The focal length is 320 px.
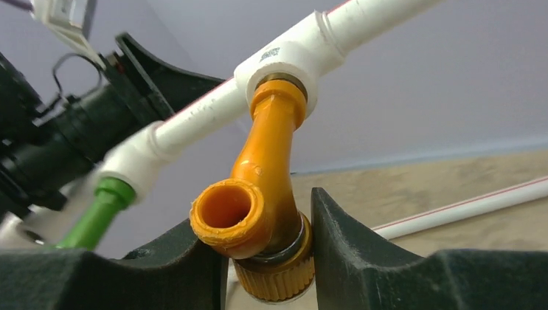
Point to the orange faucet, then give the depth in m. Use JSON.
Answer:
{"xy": [263, 164], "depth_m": 0.106}

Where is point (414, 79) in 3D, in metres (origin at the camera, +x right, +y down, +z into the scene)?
(0.246, -0.132, 0.559)

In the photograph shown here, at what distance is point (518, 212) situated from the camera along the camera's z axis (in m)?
0.430

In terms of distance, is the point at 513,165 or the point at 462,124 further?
the point at 462,124

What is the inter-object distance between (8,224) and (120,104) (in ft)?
0.433

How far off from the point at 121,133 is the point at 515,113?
0.569 metres

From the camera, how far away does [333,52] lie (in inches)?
6.79

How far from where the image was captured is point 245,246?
0.281 feet

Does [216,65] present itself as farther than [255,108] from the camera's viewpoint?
Yes

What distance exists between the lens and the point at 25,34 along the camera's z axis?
1.929ft

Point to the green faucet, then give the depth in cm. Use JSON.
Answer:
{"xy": [101, 208], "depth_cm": 21.7}

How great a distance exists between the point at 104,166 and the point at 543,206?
51.8cm

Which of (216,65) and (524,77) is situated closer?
(524,77)

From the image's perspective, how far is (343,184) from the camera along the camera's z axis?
2.363ft

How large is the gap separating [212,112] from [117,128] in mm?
115

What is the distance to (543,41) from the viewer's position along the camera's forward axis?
0.430 m

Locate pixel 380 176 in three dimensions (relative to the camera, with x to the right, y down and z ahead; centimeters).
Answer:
(22.2, 4.4, 66.3)

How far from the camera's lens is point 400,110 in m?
0.615

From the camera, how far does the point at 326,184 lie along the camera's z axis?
760mm
